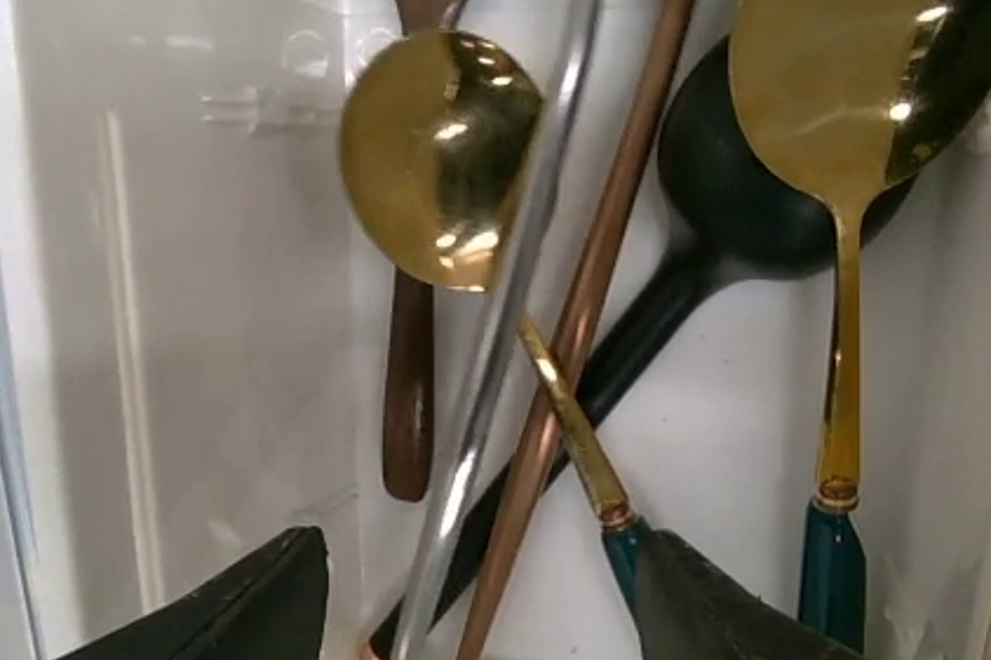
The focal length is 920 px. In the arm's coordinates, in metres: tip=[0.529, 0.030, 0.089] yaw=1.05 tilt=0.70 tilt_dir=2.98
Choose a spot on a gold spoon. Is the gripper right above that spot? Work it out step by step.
Gold spoon: at (881, 1)
Going straight down, the gripper lands at: (551, 467)
Gap right in the picture ≈ 0.057 m
Gap up in the picture ≈ 0.080 m
Picture right, in the arm's axes = (cos(yaw), sin(yaw)) = (cos(1.05), sin(1.05)) = (0.498, 0.867)
Picture up, in the arm's axes = (-sin(yaw), cos(yaw)) = (-0.867, 0.498)
Move = gap right * picture right + gap up * picture up = 0.057 * (0.498, 0.867) + 0.080 * (-0.867, 0.498) = (-0.041, 0.089) m
Target = tip + move = (0.529, 0.030) + (-0.041, 0.089) = (0.488, 0.119) m
Length of the move = sqrt((-0.041)^2 + 0.089^2) = 0.098 m
Lined up (within 0.02 m)? 0.098 >= 0.02, so no
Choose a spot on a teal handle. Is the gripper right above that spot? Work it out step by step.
Teal handle: at (834, 569)
Going straight down, the gripper lands at: (551, 467)
Gap right in the picture ≈ 0.058 m
Gap up in the picture ≈ -0.013 m
Picture right, in the arm's axes = (cos(yaw), sin(yaw)) = (cos(1.05), sin(1.05)) = (0.498, 0.867)
Picture up, in the arm's axes = (-sin(yaw), cos(yaw)) = (-0.867, 0.498)
Move = gap right * picture right + gap up * picture up = 0.058 * (0.498, 0.867) + (-0.013) * (-0.867, 0.498) = (0.040, 0.044) m
Target = tip + move = (0.529, 0.030) + (0.040, 0.044) = (0.569, 0.074) m
Length of the move = sqrt(0.040^2 + 0.044^2) = 0.059 m
Lined up (within 0.02 m)? 0.059 >= 0.02, so no
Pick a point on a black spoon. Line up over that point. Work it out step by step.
Black spoon: at (754, 229)
Going straight down, the gripper lands at: (551, 467)
Gap right in the picture ≈ 0.041 m
Gap up in the picture ≈ 0.050 m
Picture right, in the arm's axes = (cos(yaw), sin(yaw)) = (cos(1.05), sin(1.05)) = (0.498, 0.867)
Picture up, in the arm's axes = (-sin(yaw), cos(yaw)) = (-0.867, 0.498)
Move = gap right * picture right + gap up * picture up = 0.041 * (0.498, 0.867) + 0.050 * (-0.867, 0.498) = (-0.023, 0.060) m
Target = tip + move = (0.529, 0.030) + (-0.023, 0.060) = (0.506, 0.090) m
Length of the move = sqrt((-0.023)^2 + 0.060^2) = 0.064 m
Lined up already (within 0.02 m)? 0.064 >= 0.02, so no
